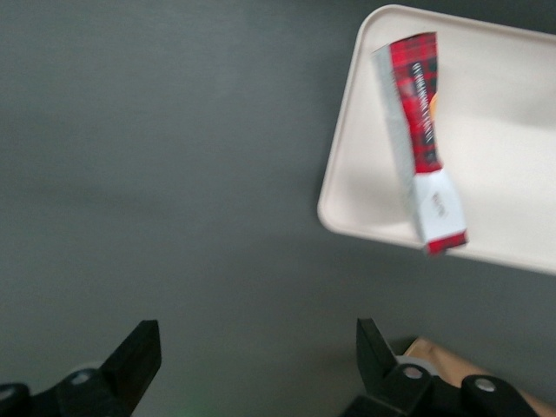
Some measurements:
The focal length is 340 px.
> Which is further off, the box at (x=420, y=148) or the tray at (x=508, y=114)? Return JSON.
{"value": "tray"}
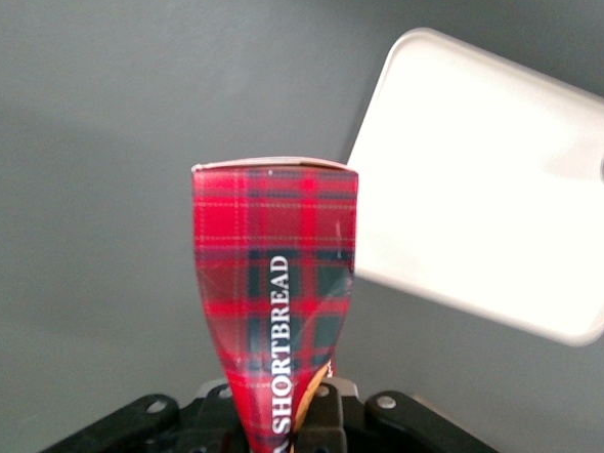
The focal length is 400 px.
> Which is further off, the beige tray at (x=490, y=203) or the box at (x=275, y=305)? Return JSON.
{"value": "beige tray"}
